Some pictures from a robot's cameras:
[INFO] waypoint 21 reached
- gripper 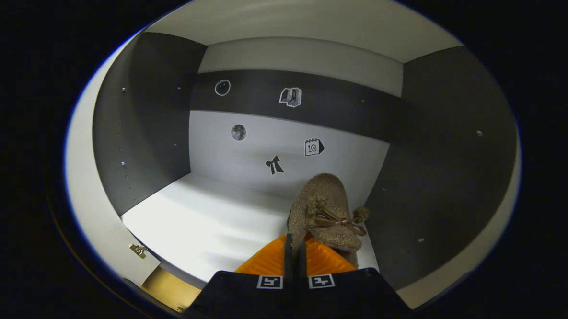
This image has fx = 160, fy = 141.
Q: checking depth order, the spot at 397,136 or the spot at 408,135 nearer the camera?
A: It's the spot at 408,135.
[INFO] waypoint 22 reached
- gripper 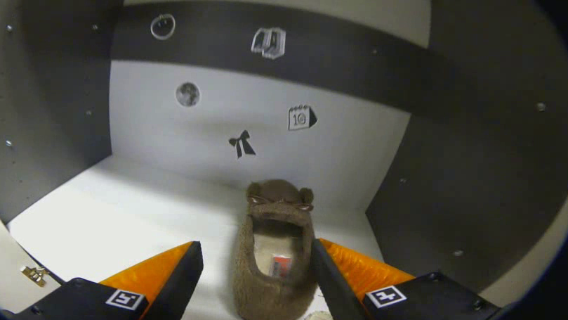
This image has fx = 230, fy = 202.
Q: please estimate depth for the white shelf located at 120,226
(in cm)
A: I'd say 21.8 cm.
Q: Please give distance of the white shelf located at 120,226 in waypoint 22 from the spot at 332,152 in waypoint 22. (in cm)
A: The distance is about 32.1 cm.
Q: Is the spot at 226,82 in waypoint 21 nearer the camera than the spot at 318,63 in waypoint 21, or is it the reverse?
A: The spot at 318,63 in waypoint 21 sits closer.
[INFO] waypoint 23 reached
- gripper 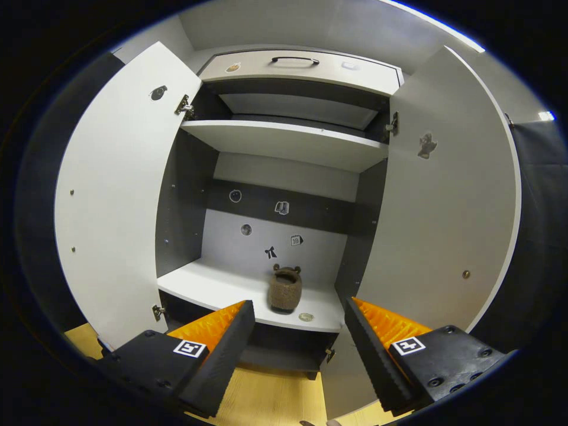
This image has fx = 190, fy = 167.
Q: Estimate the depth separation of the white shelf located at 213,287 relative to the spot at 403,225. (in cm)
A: It's 21.2 cm deeper.
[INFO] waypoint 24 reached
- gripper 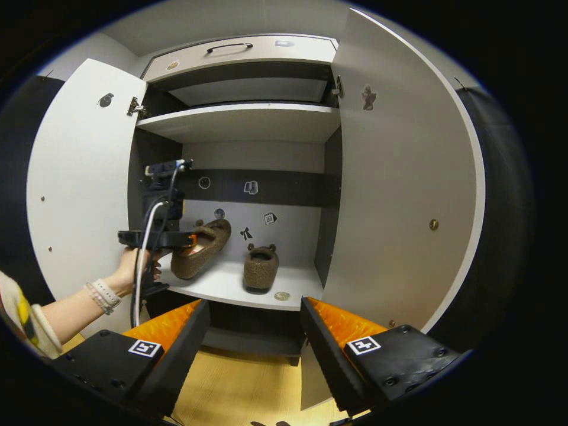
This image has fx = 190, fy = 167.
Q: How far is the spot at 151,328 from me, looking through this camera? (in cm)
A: It's 7.3 cm away.
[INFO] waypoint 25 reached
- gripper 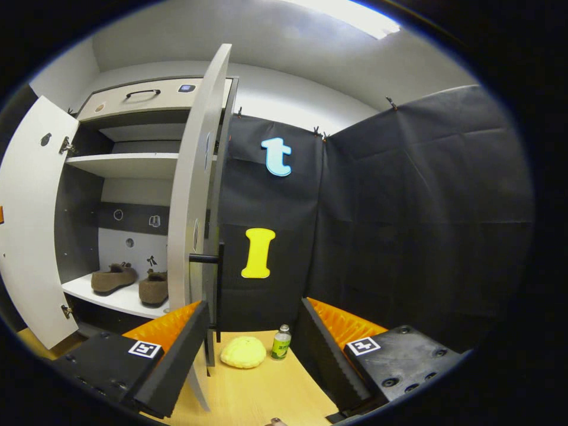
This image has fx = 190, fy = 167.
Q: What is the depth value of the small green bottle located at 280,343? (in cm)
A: About 56.3 cm.
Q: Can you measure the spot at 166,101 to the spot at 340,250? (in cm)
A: About 113.1 cm, straight-line.
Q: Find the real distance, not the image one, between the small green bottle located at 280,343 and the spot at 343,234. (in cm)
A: roughly 74.0 cm
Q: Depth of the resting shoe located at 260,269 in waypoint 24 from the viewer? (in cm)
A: Somewhere near 41.3 cm.
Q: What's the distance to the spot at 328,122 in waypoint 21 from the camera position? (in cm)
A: The camera is 29.6 cm from the spot at 328,122 in waypoint 21.
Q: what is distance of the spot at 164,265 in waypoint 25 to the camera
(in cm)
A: Maybe 57.5 cm.
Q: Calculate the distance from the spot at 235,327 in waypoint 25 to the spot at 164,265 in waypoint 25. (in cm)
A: ~76.8 cm
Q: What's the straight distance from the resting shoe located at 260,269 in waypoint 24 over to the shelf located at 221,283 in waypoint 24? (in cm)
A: I get 11.1 cm.
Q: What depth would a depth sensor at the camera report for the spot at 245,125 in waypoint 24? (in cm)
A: About 43.3 cm from the camera.
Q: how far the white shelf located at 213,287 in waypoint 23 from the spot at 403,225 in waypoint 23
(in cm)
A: approx 47.3 cm
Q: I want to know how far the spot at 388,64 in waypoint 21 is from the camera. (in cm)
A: Looks like 22.0 cm.
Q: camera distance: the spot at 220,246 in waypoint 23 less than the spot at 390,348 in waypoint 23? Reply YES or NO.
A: NO
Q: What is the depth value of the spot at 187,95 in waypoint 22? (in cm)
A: 29.9 cm, roughly.
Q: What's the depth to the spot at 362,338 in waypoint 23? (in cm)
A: Around 8.7 cm.
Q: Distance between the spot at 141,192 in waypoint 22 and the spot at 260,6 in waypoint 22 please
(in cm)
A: About 35.6 cm.
